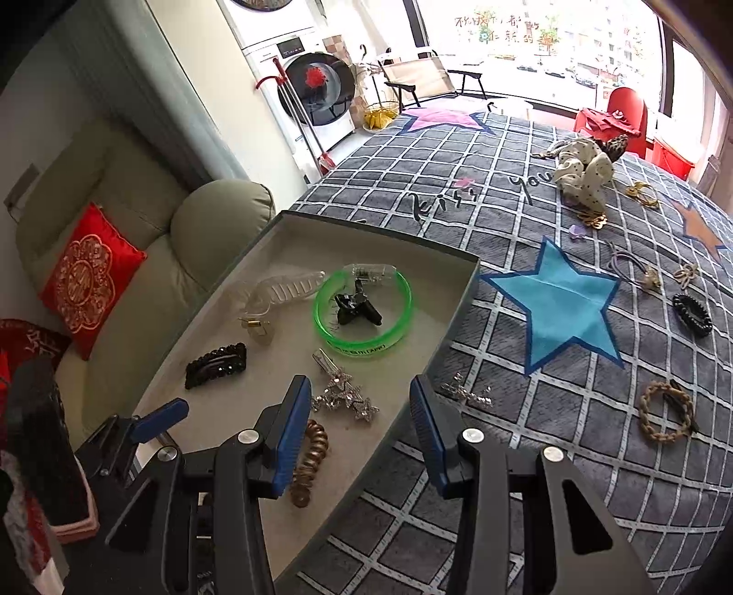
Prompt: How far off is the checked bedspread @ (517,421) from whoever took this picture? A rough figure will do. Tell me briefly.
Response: 15 centimetres from the camera.

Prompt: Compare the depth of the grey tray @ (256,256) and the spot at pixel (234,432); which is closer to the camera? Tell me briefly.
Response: Closer: the spot at pixel (234,432)

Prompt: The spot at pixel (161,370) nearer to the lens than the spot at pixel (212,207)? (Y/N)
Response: Y.

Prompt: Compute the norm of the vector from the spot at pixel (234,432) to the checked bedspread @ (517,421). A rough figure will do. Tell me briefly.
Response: Somewhere around 20 centimetres.

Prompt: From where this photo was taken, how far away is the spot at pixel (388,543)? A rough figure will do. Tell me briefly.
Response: Maybe 13 centimetres.

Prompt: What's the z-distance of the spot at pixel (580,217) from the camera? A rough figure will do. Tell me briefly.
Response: Estimated at 21 centimetres.

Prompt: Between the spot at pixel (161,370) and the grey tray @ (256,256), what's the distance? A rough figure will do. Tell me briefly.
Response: That's roughly 15 centimetres.

